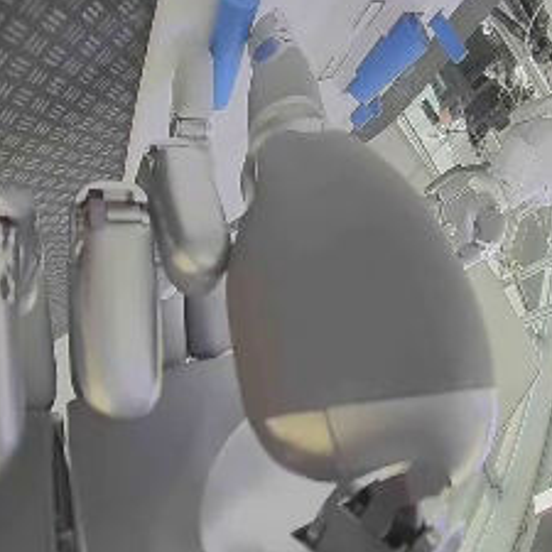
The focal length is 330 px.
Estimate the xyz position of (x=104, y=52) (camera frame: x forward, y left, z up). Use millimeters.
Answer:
(89, 58, 58)

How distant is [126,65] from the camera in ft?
0.333

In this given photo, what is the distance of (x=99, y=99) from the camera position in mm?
107

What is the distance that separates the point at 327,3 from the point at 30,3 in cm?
13.6

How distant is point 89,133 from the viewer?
0.388 ft

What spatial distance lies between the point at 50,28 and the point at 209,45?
0.061 metres

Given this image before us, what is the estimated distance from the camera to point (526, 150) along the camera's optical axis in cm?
35.5

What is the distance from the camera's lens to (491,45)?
1.404 meters

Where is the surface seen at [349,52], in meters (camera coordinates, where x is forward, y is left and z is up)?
(0.178, -0.047, 0.105)

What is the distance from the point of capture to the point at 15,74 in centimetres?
7.2

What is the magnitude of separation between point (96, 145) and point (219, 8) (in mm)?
76

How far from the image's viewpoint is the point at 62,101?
0.094 metres

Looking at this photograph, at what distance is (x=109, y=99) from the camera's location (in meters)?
0.110

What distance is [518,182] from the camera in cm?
37.1

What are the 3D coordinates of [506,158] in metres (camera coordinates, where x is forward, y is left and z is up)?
(0.374, -0.311, 0.104)

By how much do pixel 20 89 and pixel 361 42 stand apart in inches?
7.09

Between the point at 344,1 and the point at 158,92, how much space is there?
107mm

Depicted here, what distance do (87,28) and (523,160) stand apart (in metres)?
0.479
